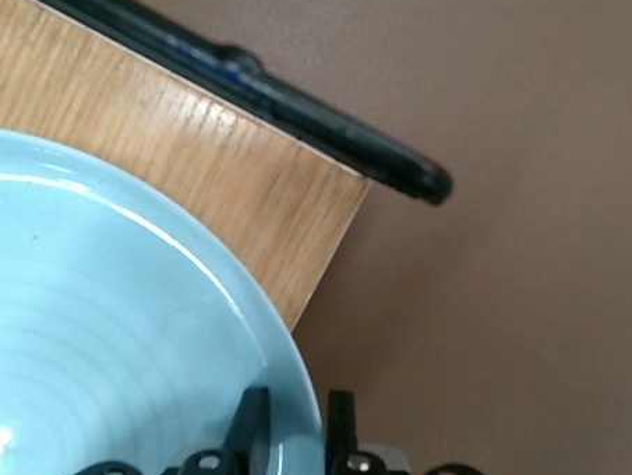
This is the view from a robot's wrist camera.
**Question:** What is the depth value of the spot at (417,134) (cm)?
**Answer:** approx. 30.9 cm

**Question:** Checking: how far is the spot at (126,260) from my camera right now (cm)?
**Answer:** approx. 15.6 cm

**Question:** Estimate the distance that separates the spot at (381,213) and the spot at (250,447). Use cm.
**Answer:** approx. 20.5 cm

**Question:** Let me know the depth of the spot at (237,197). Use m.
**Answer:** approx. 0.154 m

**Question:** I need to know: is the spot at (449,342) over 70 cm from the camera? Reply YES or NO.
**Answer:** NO

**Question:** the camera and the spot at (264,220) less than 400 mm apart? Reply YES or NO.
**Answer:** YES

